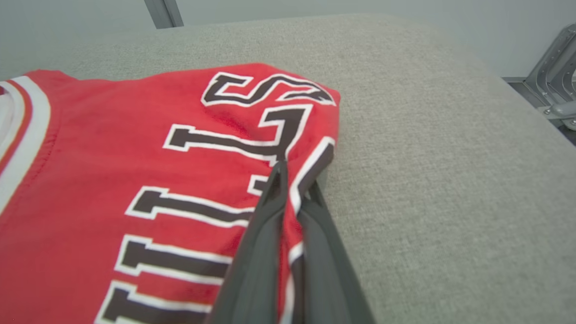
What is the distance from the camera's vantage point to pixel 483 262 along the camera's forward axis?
113mm

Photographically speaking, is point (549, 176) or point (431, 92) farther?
point (431, 92)

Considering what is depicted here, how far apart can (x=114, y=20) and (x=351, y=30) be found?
542 mm

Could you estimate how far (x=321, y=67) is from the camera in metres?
0.210

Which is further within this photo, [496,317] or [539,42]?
[539,42]

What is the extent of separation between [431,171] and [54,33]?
0.775 m

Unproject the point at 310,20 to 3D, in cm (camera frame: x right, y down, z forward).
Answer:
(2.7, -17.1, 28.5)

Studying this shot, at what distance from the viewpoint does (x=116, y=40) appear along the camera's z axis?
0.260m

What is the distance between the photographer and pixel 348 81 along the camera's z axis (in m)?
0.198

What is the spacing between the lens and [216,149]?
0.130 meters

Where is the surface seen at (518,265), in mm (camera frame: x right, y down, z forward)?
(112, 51, 112)

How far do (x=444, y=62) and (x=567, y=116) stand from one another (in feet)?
1.935

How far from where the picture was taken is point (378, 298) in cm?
10.6

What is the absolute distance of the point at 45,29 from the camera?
51.4 centimetres

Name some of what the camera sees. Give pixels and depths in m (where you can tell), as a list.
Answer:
- fabric (293, 188)
- lettering (215, 143): 0.132 m

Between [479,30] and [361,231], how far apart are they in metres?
0.734

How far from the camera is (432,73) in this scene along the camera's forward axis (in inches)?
8.25
